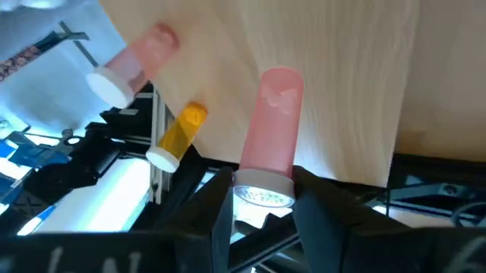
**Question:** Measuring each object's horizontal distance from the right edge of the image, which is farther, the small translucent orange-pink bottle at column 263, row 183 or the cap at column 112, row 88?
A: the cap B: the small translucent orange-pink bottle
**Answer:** A

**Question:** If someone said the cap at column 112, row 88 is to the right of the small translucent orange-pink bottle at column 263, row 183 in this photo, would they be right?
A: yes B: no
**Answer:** B

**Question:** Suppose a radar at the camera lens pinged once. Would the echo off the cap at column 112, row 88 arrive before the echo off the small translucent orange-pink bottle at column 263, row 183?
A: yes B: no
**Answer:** B

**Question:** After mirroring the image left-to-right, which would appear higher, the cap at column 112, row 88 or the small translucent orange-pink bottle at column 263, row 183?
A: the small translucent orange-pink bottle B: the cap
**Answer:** B

